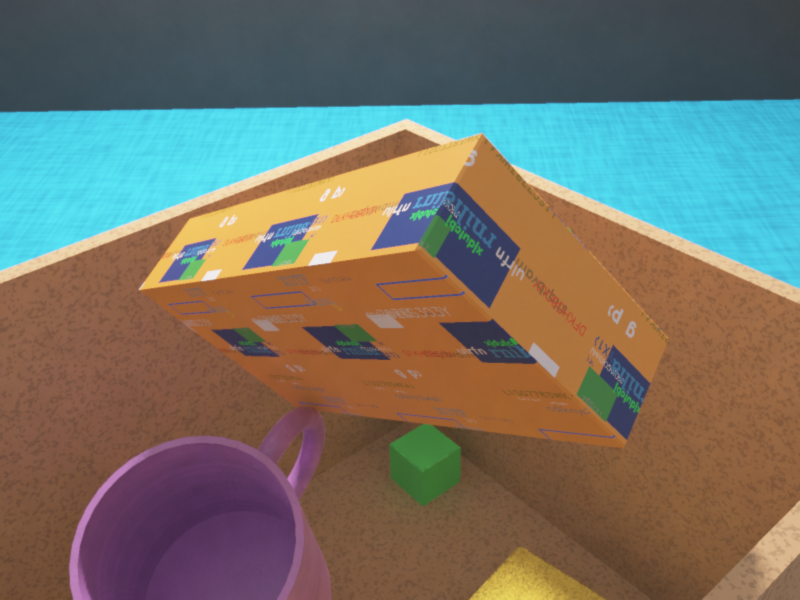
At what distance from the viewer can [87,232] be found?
0.833 metres

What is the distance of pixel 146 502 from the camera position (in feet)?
1.184

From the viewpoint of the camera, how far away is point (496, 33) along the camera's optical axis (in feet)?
3.341

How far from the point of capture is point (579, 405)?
233 mm

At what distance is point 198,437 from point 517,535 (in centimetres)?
24.5

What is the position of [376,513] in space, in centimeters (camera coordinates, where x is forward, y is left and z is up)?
(53.1, 1.5, -13.2)

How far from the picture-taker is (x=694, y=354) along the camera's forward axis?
1.253 ft

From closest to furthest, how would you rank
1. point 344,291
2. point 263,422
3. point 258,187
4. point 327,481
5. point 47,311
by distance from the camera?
point 344,291, point 47,311, point 258,187, point 263,422, point 327,481

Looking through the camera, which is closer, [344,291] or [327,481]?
[344,291]

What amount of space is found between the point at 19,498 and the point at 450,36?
775 mm

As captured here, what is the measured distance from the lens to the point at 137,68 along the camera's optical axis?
1.052 metres

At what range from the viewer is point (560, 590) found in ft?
1.467

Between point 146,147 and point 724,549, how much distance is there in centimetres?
78.9

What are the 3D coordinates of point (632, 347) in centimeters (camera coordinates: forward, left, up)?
(24.7, -6.7, -1.4)

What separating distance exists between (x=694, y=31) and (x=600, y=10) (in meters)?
0.116

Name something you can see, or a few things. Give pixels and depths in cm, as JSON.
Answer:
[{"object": "box", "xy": [419, 300], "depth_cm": 22.5}, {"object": "mug", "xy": [205, 522], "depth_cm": 40.6}]

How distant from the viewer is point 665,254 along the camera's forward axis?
37.2 centimetres

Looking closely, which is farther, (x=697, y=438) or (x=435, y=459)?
(x=435, y=459)
